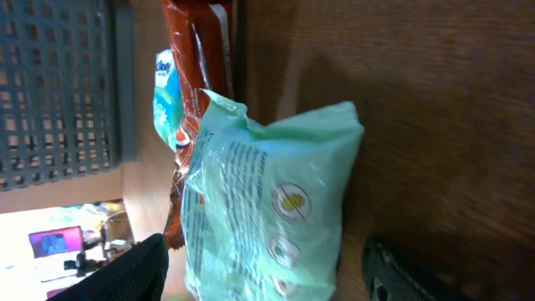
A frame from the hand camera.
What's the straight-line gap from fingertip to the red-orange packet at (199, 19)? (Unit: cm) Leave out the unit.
12.8

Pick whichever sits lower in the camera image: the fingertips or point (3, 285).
point (3, 285)

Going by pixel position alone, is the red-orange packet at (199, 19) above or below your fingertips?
above

